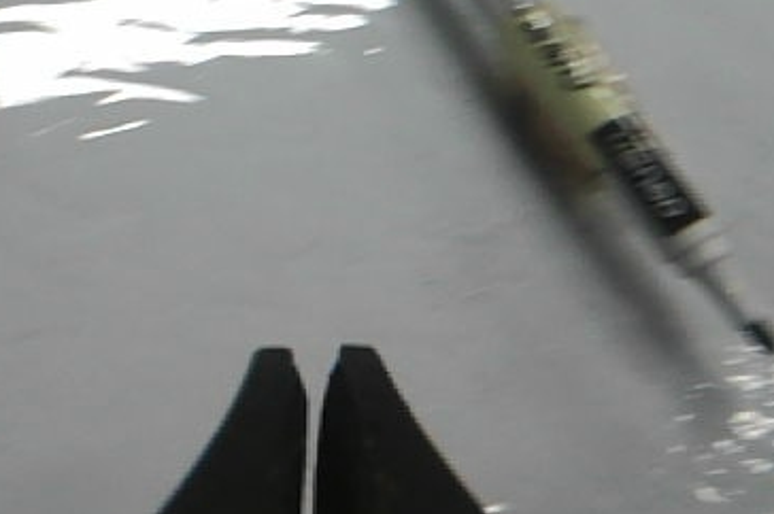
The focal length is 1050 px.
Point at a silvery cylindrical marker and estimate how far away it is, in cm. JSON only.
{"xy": [560, 66], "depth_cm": 23.9}
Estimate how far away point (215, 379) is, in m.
0.21
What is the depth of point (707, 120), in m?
0.26
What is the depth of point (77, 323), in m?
0.21
